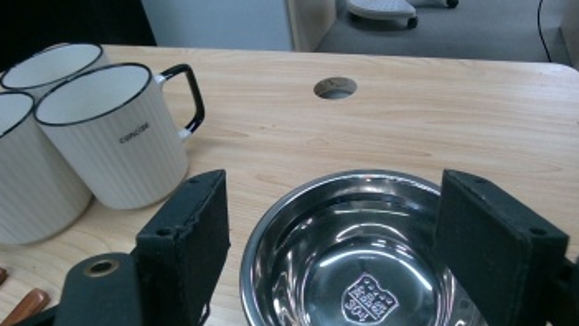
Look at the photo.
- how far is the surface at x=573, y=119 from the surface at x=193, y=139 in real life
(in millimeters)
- I get 360 millimetres.
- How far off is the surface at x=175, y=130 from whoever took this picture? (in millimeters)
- I'd say 311 millimetres.
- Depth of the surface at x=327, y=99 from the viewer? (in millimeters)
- That's 397 millimetres.
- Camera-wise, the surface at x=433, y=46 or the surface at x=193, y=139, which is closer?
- I'd say the surface at x=193, y=139.
